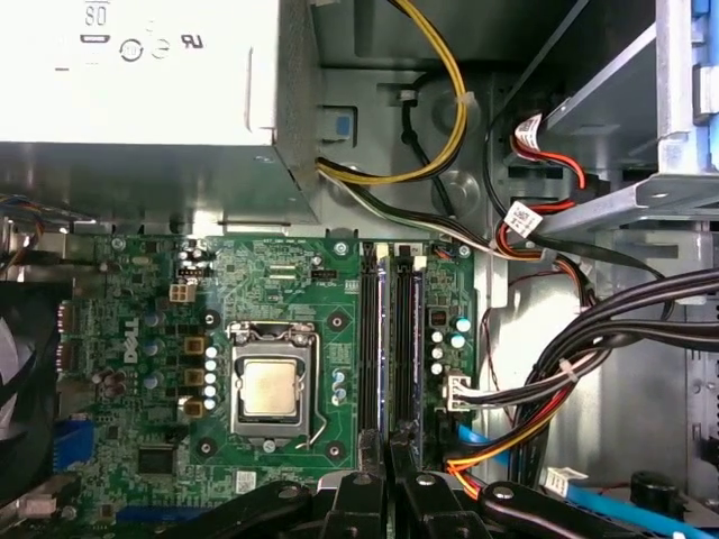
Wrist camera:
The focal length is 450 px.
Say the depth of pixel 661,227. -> ~22.4 cm
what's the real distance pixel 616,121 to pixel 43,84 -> ~21.7 cm
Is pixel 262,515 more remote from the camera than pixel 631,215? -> nope
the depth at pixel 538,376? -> ~21.8 cm
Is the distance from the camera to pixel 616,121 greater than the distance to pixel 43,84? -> yep
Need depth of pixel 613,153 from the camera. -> ~24.2 cm
